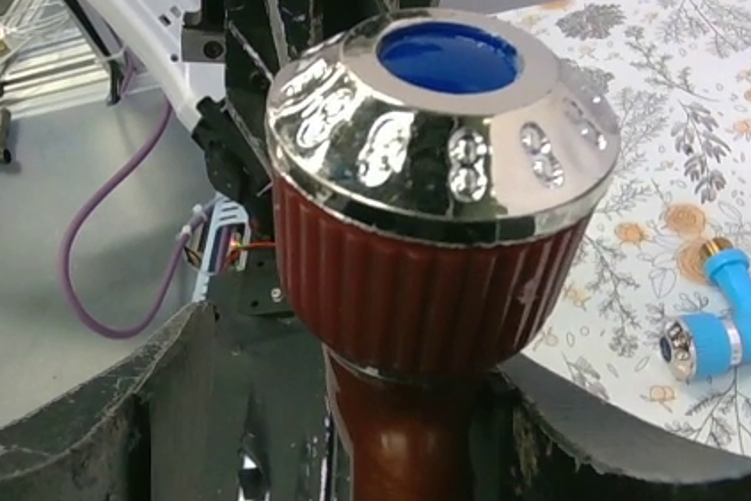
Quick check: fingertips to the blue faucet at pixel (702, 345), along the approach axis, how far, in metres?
Around 0.120 metres to go.
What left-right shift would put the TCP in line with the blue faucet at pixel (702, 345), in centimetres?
From here, 21.6 centimetres to the right.
